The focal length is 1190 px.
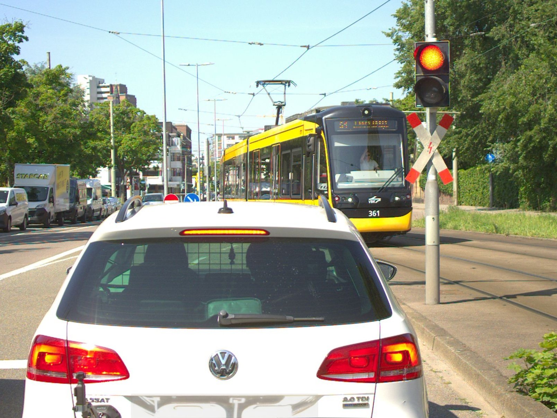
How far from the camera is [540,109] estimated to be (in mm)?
52171

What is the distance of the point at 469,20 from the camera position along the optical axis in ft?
186

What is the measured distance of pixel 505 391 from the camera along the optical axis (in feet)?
27.0

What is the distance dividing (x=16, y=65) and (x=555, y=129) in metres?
24.8

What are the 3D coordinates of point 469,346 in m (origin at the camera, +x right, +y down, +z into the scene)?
(1.65, 1.17, 10.34)

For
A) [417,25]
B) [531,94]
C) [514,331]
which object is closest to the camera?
[514,331]

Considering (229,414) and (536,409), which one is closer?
(229,414)

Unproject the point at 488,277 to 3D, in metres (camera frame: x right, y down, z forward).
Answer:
(3.19, 1.03, 18.12)

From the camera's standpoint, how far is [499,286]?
54.9 feet

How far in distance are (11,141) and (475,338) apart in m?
54.9

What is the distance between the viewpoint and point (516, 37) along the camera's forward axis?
180 feet

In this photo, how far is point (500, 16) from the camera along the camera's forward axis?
61327 mm

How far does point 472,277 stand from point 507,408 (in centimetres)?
1023

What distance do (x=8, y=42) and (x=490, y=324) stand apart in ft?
154

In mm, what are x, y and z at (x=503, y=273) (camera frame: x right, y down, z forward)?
(3528, 1002, 18759)

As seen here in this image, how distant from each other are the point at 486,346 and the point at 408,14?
5065 cm

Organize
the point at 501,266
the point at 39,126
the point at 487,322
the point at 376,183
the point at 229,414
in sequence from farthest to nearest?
1. the point at 39,126
2. the point at 376,183
3. the point at 501,266
4. the point at 487,322
5. the point at 229,414

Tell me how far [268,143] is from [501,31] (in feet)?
82.8

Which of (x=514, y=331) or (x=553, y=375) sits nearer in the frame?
(x=553, y=375)

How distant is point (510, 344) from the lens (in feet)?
34.0

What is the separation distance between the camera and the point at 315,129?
30.1m

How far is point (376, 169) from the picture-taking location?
1212 inches

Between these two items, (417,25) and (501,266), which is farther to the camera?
(417,25)
